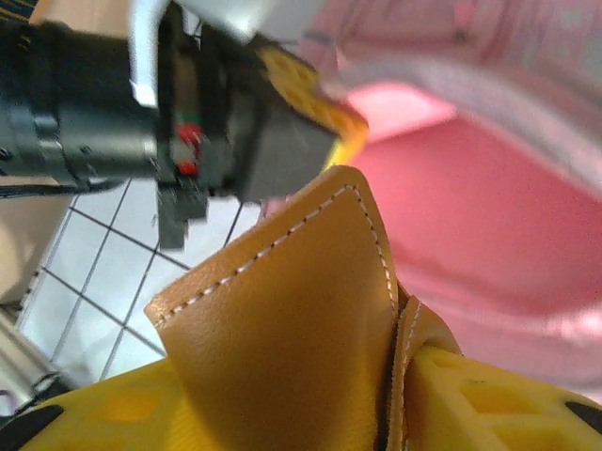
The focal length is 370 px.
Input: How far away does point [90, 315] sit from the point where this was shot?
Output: Roughly 0.491 metres from the viewpoint.
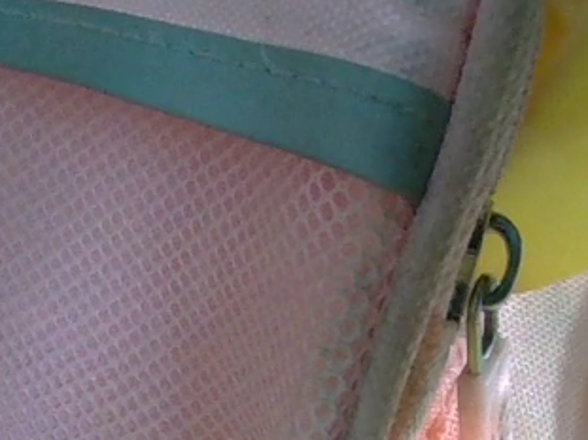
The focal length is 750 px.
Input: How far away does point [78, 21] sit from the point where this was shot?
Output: Roughly 0.099 metres from the viewpoint.
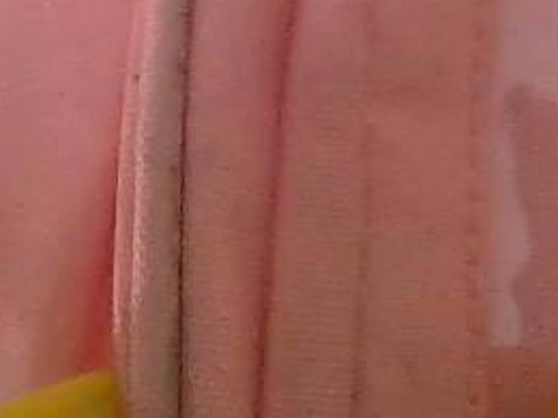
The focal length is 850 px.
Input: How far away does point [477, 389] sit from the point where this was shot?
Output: Roughly 0.095 metres from the viewpoint.
